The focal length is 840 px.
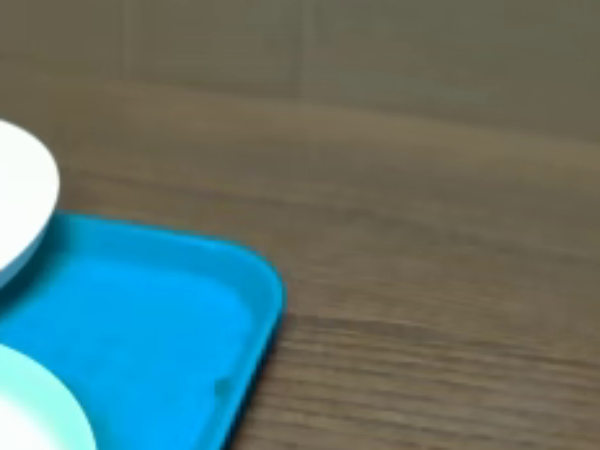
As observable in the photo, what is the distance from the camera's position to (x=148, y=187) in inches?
20.35

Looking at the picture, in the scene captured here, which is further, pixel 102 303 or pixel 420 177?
pixel 420 177

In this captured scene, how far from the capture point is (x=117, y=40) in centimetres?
66.0

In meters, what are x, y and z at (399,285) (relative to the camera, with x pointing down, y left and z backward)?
(0.030, -0.052, -0.439)

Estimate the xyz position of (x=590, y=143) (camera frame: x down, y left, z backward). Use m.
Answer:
(-0.059, -0.210, -0.595)

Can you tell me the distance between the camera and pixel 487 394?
374mm

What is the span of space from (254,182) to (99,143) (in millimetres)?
116

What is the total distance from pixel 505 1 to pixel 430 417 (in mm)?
324

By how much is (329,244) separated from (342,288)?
0.042 metres

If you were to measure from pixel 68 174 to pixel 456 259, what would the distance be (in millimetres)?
243

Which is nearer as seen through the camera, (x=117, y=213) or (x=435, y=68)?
(x=117, y=213)

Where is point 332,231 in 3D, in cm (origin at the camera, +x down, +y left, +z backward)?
(0.3, -1.9, -48.1)

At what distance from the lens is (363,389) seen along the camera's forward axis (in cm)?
37.5

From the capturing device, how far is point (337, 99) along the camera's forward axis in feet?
2.079

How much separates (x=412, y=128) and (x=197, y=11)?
7.33 inches

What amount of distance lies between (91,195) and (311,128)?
0.557 ft

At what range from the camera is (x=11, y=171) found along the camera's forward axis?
46.1 cm

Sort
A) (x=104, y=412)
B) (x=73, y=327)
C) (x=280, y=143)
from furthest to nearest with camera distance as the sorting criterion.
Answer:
(x=280, y=143) > (x=73, y=327) > (x=104, y=412)

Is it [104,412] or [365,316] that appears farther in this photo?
[365,316]

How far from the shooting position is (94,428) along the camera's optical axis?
0.346 metres

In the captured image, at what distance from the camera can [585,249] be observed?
474mm

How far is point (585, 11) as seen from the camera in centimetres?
55.4

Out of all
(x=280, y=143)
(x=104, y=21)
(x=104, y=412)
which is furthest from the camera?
(x=104, y=21)
